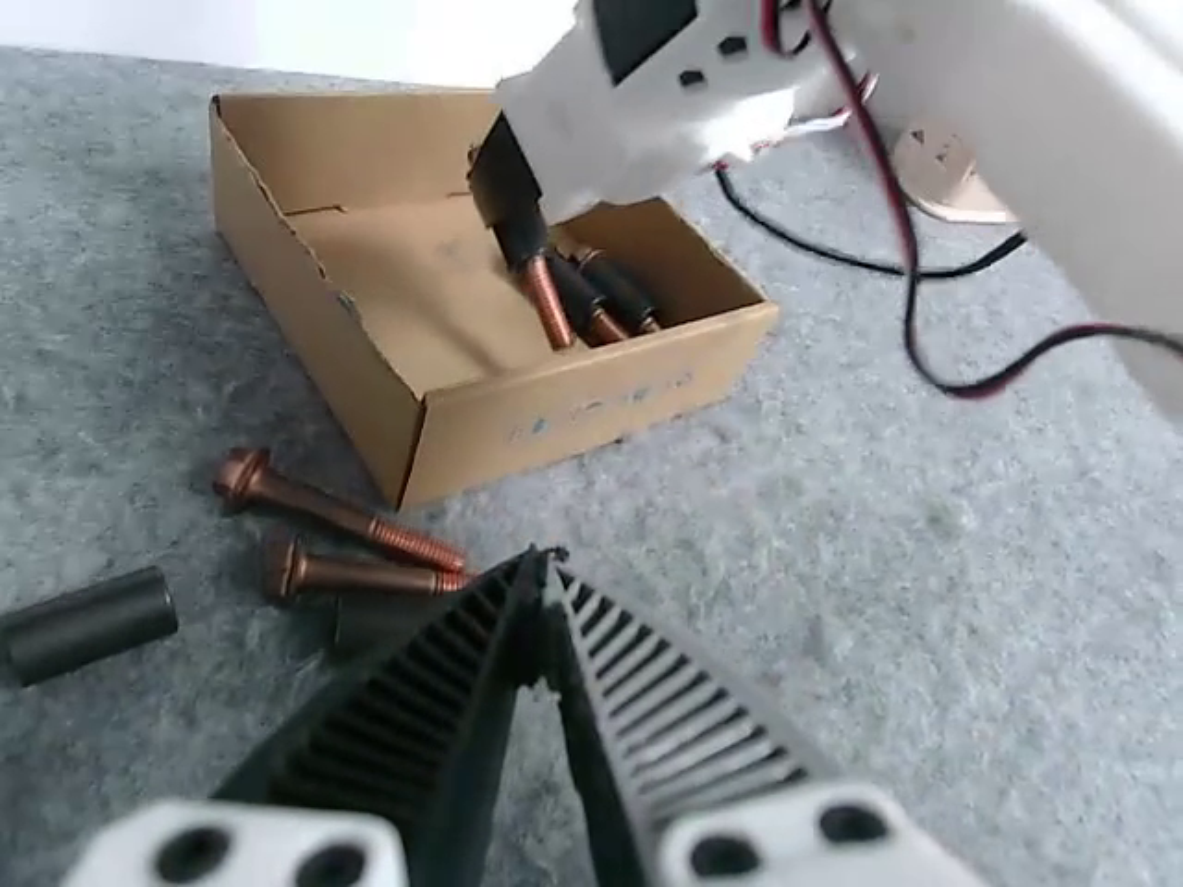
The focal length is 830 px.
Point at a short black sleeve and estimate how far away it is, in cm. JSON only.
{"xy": [85, 625], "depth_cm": 19.5}
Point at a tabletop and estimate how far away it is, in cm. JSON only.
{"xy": [960, 610], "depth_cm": 30.3}
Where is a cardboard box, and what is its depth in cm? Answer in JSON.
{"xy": [572, 409], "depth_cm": 27.6}
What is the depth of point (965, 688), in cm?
27.9
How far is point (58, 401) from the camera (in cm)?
24.9
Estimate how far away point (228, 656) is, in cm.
21.4
